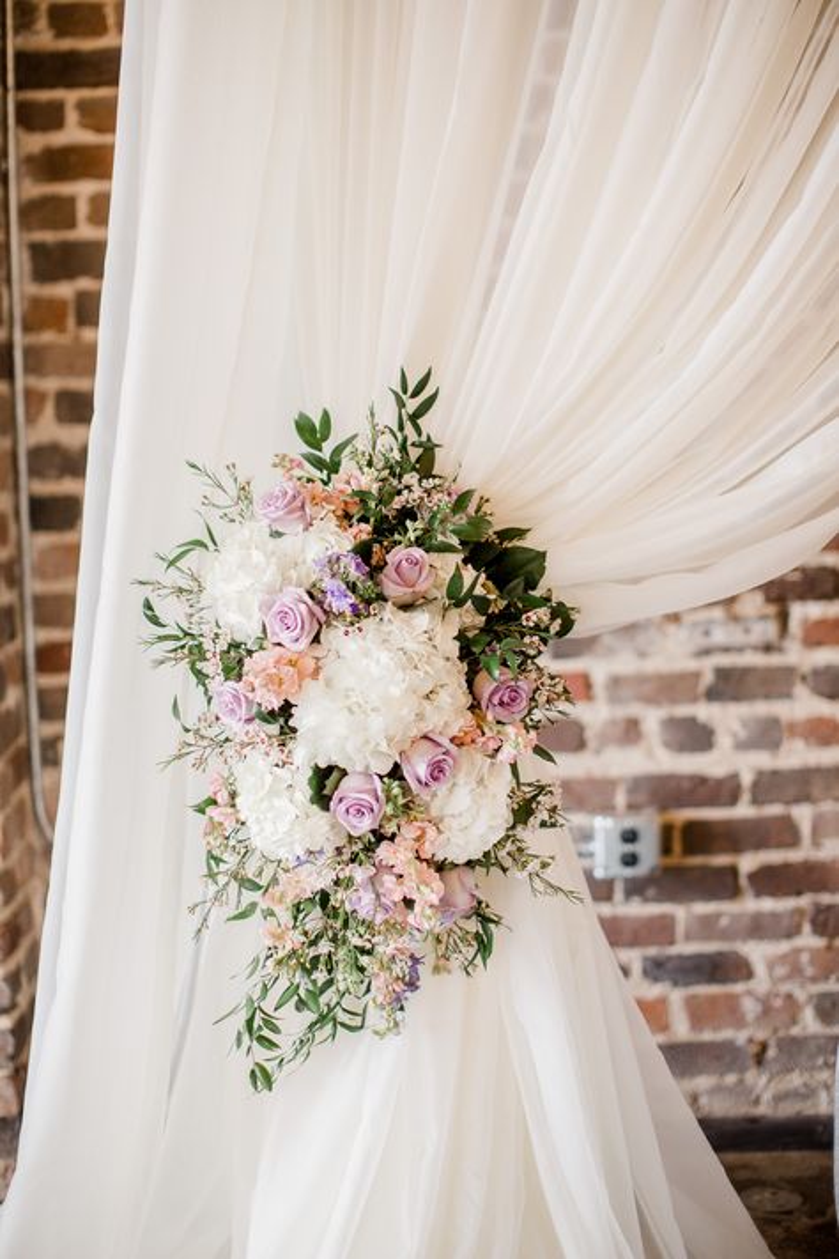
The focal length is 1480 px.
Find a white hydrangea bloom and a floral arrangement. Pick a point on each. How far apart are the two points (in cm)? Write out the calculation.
White hydrangea bloom: pixel (383, 689), depth: about 150.5 cm
Floral arrangement: pixel (358, 721), depth: about 151.1 cm
Difference across the image: about 4.2 cm
Depth difference = 151.1 - 150.5 = 0.6 cm
Total distance = sqrt(difference across the image^2 + depth difference^2) = sqrt(4.2^2 + 0.6^2) = 4.2 cm
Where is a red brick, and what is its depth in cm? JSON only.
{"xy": [744, 925], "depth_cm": 229.7}
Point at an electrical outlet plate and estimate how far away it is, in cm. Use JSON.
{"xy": [618, 843], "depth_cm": 225.1}
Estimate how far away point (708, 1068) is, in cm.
232.9
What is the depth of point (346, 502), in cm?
160.2
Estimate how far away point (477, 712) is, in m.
1.606
